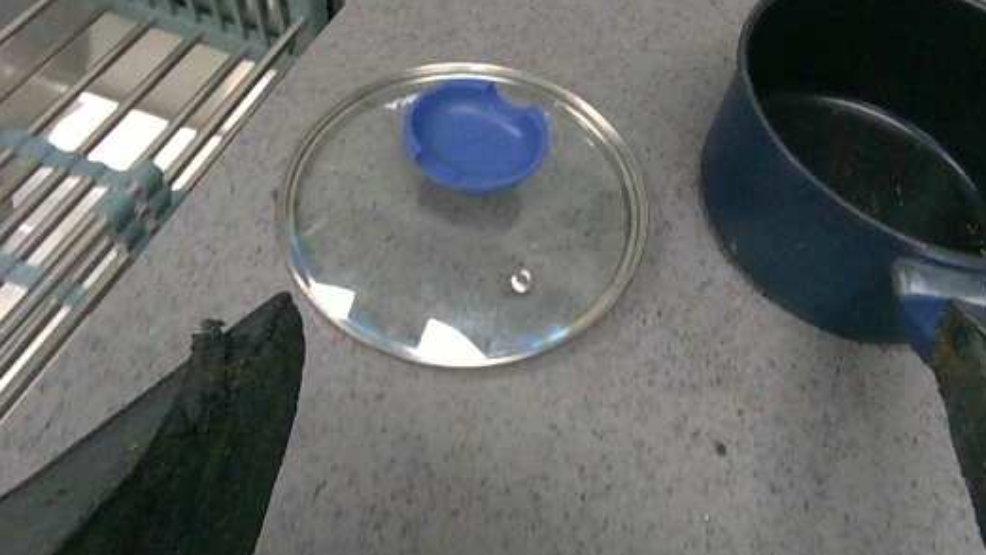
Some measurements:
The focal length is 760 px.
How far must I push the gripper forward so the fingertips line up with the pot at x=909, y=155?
Around 28.9 cm to go.
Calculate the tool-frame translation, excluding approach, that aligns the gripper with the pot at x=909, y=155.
Go 19.3 cm right and 12.5 cm down.
